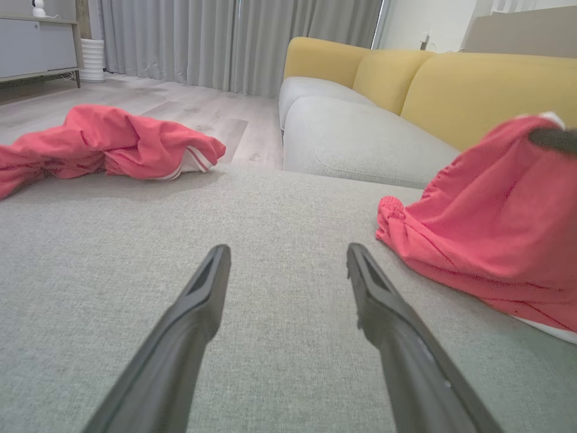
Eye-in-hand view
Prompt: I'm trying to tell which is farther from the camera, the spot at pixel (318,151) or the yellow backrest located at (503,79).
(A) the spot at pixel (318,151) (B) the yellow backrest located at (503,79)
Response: B

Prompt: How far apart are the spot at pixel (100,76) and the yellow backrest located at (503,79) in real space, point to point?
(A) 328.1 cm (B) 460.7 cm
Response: A

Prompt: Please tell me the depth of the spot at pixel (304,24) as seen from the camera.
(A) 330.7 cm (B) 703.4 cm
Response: A

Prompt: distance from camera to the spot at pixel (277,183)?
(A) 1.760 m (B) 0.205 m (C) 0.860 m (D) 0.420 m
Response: D

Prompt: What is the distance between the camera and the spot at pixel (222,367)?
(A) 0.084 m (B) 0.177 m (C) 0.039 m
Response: B

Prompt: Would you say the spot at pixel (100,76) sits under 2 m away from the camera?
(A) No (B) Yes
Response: A

